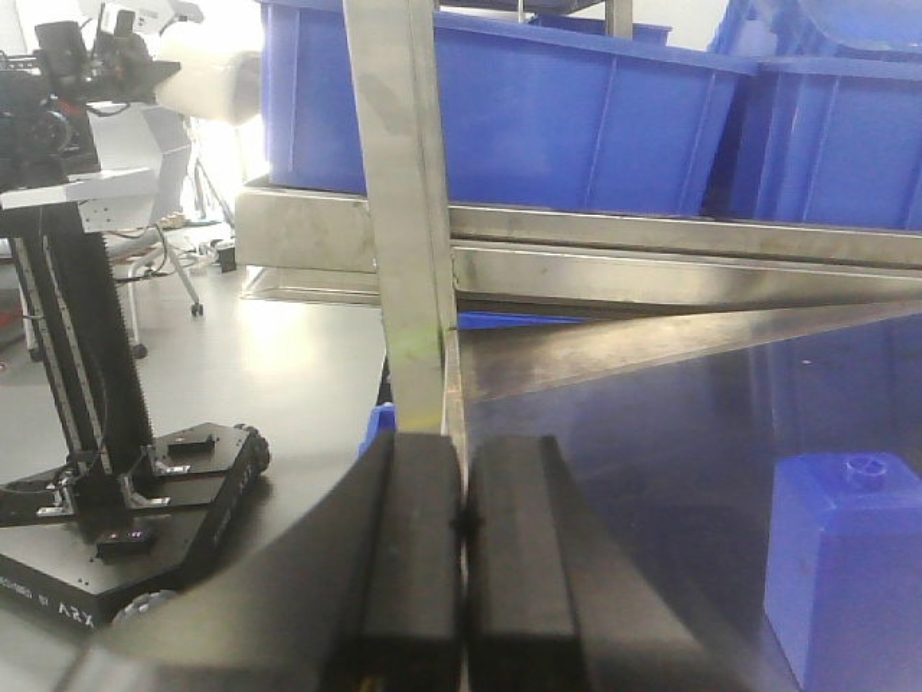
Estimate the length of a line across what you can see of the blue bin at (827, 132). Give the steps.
Actual size ≈ 14.5 cm
Edges: (821, 223), (833, 57)
Apparent size = sqrt((833 - 821)^2 + (223 - 57)^2) = 166 px
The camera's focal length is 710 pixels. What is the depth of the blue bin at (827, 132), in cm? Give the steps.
Distance = focal length * actual size / apparent size = 710 * 14.5 / 166 = 62.0 cm
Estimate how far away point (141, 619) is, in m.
0.064
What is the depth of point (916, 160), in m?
0.647
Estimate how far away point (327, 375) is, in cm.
228.3
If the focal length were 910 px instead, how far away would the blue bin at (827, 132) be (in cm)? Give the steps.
Distance = focal length * actual size / apparent size = 910 * 14.5 / 166 = 79.5 cm
